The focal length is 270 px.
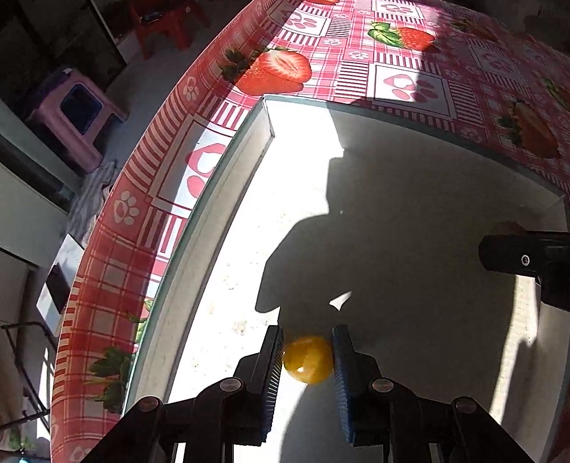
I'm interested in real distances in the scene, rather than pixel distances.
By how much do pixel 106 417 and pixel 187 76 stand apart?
8.52 inches

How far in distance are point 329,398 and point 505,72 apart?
0.375 meters

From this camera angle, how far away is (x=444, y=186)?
150mm

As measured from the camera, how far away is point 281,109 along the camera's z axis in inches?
6.23

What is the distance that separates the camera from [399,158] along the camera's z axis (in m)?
0.159

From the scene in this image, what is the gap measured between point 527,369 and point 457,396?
0.175 ft

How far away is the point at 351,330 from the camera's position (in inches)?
4.87

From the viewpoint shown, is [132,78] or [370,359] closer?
[370,359]

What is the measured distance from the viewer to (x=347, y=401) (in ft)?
0.225

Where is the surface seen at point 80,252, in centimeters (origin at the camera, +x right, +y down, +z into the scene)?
(-60.2, 4.1, 64.1)

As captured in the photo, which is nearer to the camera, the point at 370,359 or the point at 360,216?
the point at 370,359

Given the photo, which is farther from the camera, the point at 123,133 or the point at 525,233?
the point at 123,133

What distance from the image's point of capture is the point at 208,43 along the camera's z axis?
140.9 centimetres

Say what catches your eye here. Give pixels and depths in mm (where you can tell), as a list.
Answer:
- small yellow-orange fruit (308, 359): 107 mm
- white shallow tray (257, 147): 168 mm
- pink stool (77, 113)

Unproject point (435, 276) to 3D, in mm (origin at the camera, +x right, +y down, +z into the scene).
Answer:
(80, 22, 128)

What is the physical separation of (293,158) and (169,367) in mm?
144

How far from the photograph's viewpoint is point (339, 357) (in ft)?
0.298

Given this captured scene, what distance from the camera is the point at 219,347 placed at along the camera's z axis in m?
0.129
